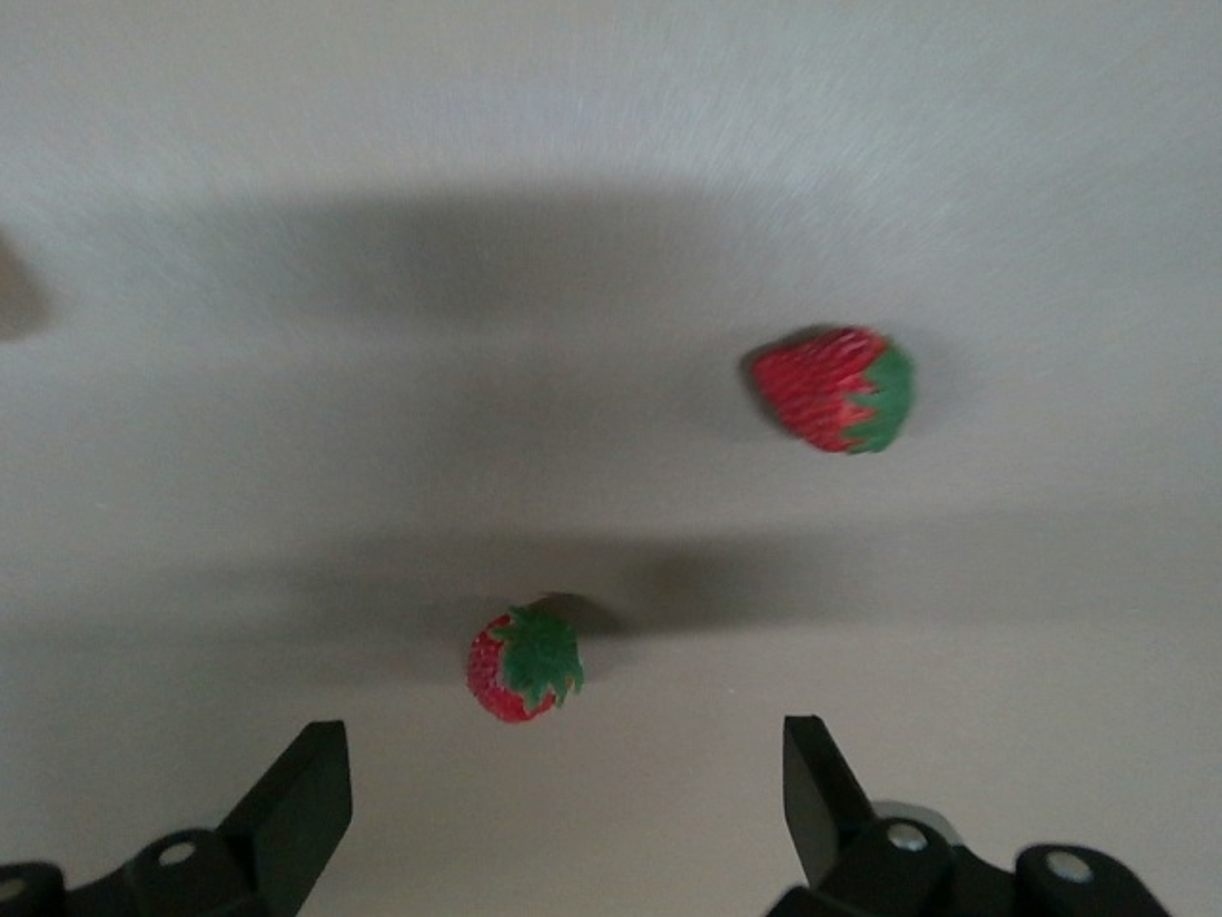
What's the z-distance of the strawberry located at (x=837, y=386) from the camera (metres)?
0.179

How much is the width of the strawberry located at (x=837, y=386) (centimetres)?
3.8

